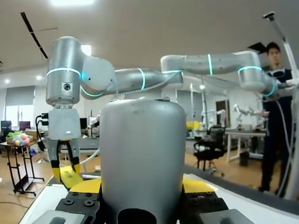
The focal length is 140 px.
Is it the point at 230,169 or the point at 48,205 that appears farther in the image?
the point at 230,169

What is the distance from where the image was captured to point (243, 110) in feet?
10.726

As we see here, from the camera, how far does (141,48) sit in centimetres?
299.2

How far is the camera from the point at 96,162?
3135 mm

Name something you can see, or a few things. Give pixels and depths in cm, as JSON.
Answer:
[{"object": "probe", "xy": [141, 168], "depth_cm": 6.5}]

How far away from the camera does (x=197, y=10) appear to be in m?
1.691

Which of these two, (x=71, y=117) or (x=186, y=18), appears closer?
(x=71, y=117)

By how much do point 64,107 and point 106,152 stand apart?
29.8 centimetres

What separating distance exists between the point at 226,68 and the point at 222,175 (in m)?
2.303

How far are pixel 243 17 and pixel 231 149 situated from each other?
3.739m

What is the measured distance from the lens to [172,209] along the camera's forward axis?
0.228ft

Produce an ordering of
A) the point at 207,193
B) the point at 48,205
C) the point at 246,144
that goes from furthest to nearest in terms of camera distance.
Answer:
the point at 246,144 → the point at 48,205 → the point at 207,193

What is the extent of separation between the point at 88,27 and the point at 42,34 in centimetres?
92.2

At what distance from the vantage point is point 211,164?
2.486 m

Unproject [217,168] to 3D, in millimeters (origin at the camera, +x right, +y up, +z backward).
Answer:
(1443, -1171, -2554)

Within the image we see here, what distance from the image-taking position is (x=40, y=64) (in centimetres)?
283.9

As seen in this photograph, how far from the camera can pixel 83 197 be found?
6.8 cm

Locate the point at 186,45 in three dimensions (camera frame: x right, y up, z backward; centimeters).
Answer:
(83.2, 148.4, -281.4)
